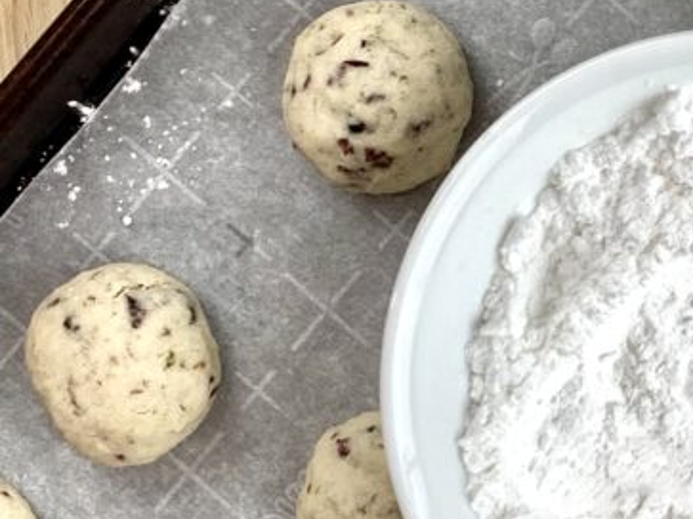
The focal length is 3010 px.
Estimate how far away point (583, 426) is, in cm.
50.3
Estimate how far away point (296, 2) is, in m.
0.540
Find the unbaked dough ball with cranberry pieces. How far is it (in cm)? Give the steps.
Pixel: (378, 94)
Edge pixels: (373, 0), (384, 191)
Size in the image = √((384 − 373)² + (191 − 0)²) = 191 px
Real size ≈ 3.3 cm
Depth = focal length × real size / size in the image = 3010 × 3.3 / 191 = 52.0 cm
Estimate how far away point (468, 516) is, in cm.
50.4
